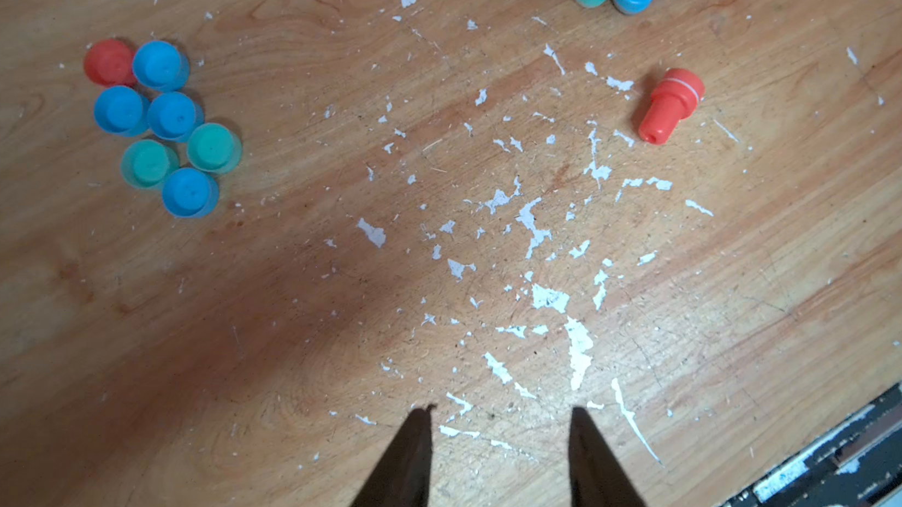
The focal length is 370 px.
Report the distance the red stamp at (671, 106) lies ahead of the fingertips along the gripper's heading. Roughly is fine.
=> It's 0.16 metres.
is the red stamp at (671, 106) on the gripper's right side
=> Yep
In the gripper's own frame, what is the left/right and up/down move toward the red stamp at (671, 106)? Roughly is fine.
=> It's 0.10 metres right and 0.04 metres up.
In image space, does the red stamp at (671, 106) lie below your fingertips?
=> Nope.
